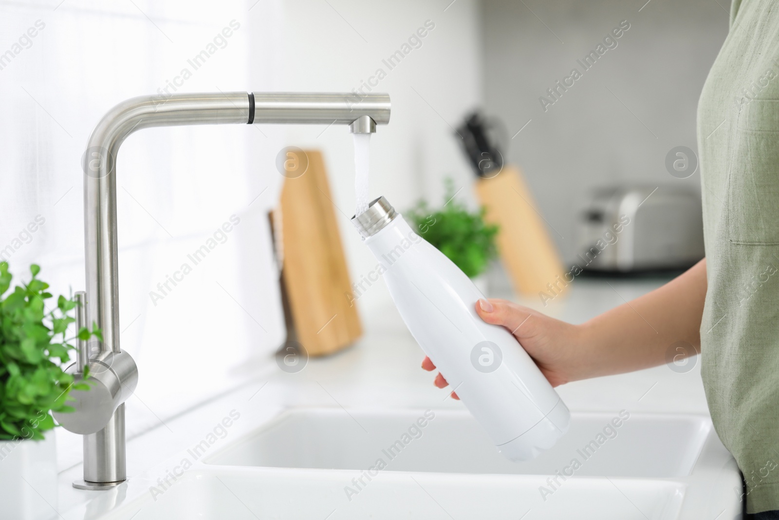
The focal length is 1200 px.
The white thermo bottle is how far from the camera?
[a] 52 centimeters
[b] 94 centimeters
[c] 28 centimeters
b

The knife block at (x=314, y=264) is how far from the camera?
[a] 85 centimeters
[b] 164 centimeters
b

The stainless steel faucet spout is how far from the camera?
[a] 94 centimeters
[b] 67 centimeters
a

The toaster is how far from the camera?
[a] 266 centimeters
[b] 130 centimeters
a

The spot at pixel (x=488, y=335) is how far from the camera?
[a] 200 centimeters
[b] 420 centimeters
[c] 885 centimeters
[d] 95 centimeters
d

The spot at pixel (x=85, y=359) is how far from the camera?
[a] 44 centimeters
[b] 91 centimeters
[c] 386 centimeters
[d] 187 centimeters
b

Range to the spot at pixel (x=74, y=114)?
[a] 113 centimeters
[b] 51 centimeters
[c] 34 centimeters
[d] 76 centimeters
a

